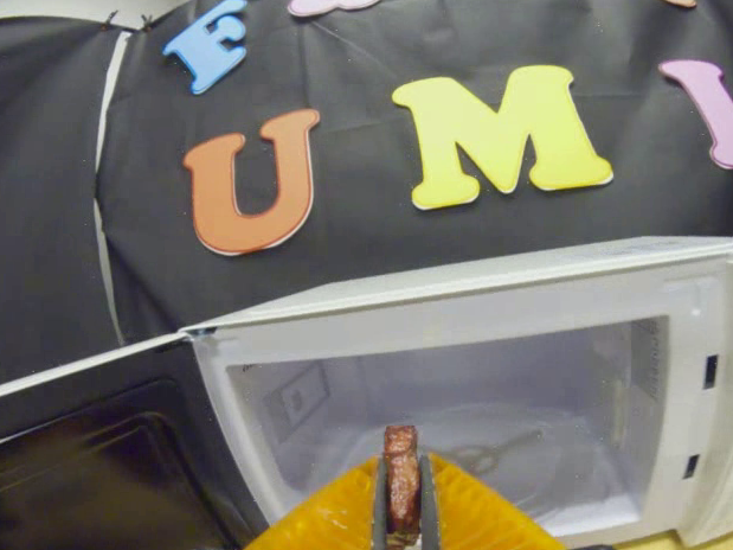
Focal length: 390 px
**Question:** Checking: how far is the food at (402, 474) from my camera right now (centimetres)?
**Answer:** Approx. 11.4cm.

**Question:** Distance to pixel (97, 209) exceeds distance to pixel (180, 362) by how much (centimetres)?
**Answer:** Approx. 54.1cm.

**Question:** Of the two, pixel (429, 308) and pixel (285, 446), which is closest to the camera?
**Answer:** Pixel (429, 308).

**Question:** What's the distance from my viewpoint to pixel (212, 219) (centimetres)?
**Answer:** Approx. 72.1cm.

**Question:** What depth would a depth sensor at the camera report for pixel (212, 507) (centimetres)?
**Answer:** Approx. 19.1cm.

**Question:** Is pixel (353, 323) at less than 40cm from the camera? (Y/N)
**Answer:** Y.

